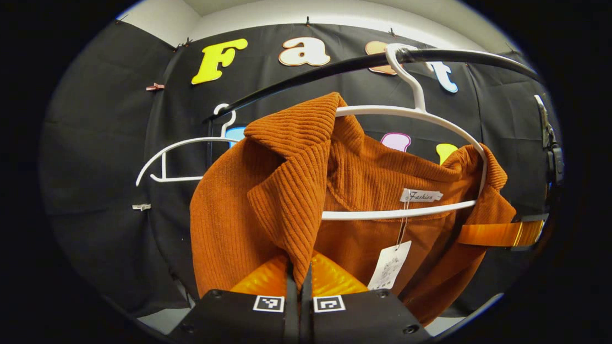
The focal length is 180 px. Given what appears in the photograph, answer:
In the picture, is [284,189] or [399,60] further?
[399,60]

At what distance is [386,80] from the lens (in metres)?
0.652

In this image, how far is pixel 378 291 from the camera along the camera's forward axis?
0.205ft

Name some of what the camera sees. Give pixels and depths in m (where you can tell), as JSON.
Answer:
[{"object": "orange jacket", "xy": [355, 188], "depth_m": 0.147}, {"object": "white hanger", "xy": [421, 116]}, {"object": "black rail", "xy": [305, 76], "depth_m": 0.205}]

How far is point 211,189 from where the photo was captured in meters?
0.122

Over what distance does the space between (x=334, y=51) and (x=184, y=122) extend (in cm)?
83.6

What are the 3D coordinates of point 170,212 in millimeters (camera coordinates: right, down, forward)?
(-700, 246, 695)

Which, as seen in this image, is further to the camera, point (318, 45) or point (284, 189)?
point (318, 45)

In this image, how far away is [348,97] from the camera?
67.3cm

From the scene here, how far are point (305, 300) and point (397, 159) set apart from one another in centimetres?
14.6

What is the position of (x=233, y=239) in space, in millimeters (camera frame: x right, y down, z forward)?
(-55, 58, 116)

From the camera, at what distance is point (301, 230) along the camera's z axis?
96 millimetres

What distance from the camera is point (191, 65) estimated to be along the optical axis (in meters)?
0.653

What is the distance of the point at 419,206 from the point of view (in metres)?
0.159

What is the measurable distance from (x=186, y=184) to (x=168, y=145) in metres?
0.252

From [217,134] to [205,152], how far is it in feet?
0.358

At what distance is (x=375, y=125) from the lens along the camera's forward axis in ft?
2.195
